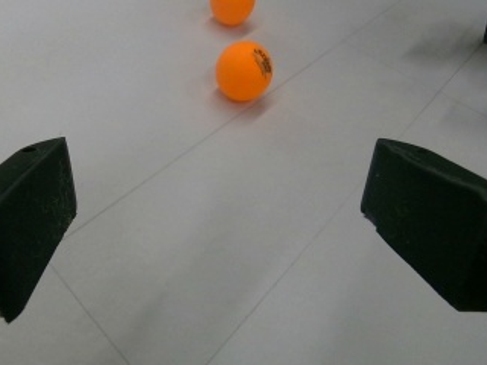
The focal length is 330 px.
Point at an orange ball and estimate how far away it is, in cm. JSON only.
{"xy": [244, 64], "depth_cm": 21.5}
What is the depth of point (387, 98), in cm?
26.3
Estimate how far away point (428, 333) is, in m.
0.159
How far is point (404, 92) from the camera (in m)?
0.271
